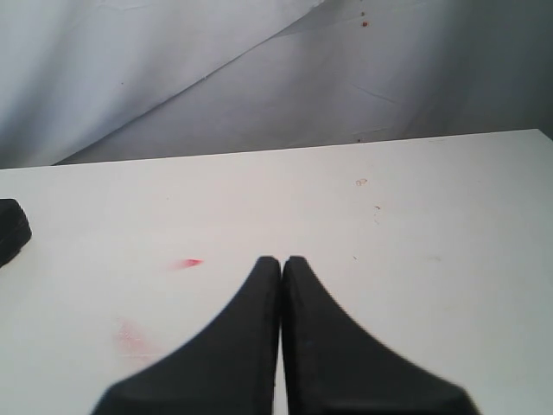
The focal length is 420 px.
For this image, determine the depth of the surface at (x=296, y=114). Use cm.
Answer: Approximately 103.2 cm
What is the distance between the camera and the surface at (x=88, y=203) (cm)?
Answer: Approximately 63.5 cm
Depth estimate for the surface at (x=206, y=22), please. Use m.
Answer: Approximately 0.943 m
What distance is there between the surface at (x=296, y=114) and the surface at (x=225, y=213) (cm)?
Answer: Approximately 52.5 cm
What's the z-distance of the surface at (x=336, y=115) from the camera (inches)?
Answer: Approximately 40.4 in
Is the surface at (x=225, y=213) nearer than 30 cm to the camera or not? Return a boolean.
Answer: False
